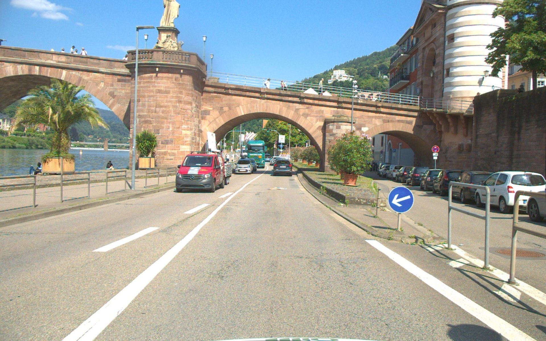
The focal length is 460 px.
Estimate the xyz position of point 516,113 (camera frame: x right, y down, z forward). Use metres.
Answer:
(12.03, -2.60, 23.10)

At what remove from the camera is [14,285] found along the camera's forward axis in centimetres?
591

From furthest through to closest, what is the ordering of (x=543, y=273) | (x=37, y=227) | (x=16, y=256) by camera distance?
1. (x=37, y=227)
2. (x=16, y=256)
3. (x=543, y=273)

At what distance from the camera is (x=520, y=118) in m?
22.6

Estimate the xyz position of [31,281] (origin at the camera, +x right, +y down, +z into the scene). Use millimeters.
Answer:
(-3188, 1413, 5963)

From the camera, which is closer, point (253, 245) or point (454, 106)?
point (253, 245)

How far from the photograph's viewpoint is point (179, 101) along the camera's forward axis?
3832cm

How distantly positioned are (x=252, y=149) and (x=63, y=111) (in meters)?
39.8

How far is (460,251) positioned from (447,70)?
36178 mm

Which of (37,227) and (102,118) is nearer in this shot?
(37,227)

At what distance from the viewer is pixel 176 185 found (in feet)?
86.2

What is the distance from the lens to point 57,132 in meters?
26.8

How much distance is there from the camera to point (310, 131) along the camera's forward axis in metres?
42.9

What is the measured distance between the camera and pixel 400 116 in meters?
42.6

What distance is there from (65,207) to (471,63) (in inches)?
1390

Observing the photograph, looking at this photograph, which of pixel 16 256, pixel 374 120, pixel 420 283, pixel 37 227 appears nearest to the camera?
pixel 420 283

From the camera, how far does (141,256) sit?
761cm

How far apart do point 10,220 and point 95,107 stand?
17222 millimetres

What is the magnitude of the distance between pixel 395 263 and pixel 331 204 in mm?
9175

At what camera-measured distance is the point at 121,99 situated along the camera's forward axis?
142 feet

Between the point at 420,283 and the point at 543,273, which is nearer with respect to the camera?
the point at 420,283

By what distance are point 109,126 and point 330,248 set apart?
2262cm

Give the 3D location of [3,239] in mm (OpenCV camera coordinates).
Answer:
(-5581, 1397, 9356)
